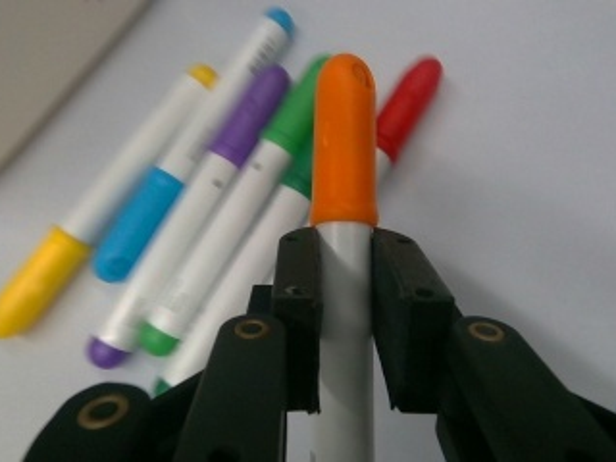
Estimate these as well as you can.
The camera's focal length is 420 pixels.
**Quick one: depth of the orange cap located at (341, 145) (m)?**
approx. 0.105 meters

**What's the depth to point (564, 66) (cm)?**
approx. 17.5 centimeters

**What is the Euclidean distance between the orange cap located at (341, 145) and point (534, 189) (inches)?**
approx. 3.8 inches

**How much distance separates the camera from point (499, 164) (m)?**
approx. 0.166 meters

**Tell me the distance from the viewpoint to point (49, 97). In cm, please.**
approx. 18.2 centimeters

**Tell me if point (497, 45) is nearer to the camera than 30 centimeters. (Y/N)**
Y

